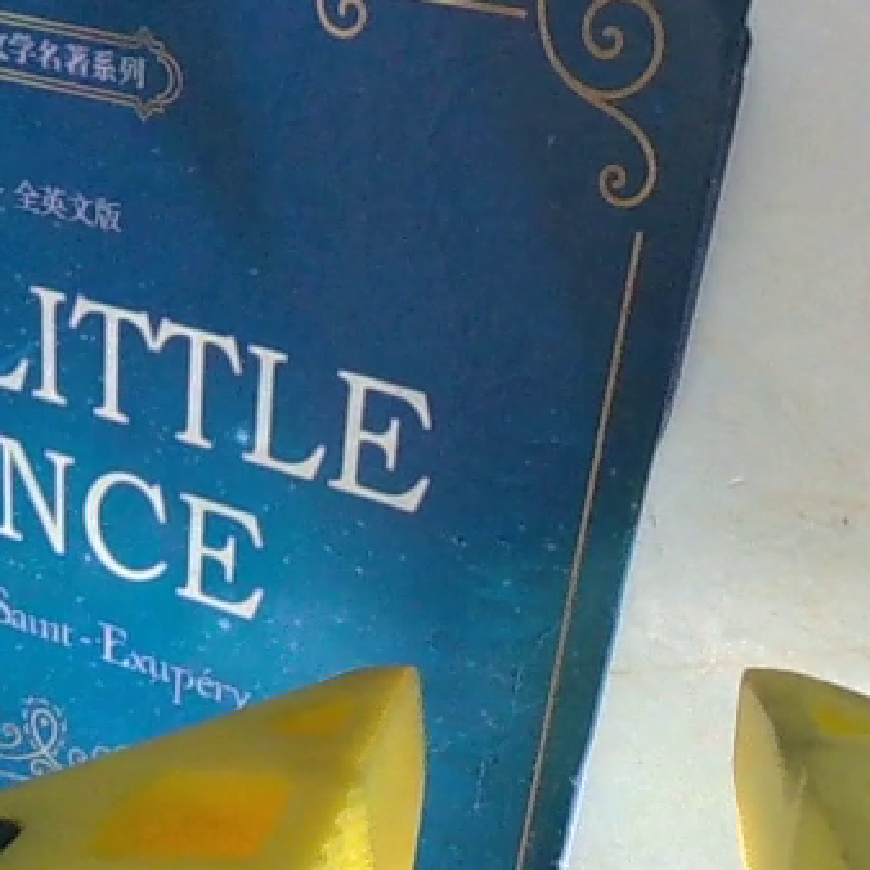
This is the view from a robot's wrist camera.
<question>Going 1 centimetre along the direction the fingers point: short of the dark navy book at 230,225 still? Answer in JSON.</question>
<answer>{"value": true}</answer>
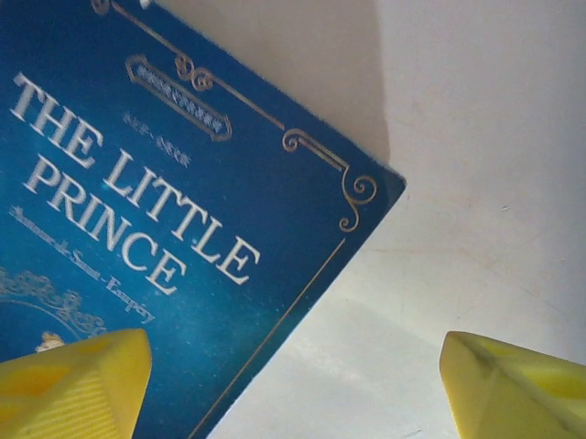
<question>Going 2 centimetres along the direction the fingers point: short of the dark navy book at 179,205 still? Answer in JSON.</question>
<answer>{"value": true}</answer>
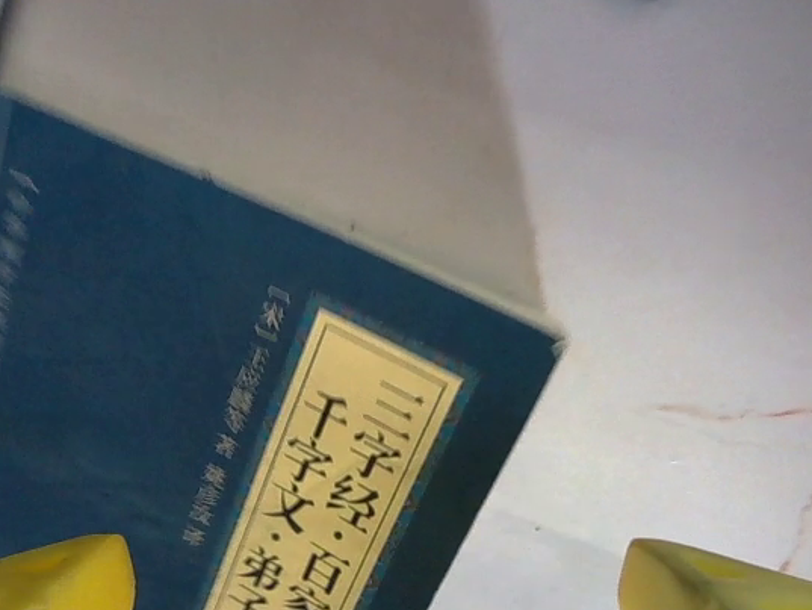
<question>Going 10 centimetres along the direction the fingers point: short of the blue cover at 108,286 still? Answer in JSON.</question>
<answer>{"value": false}</answer>
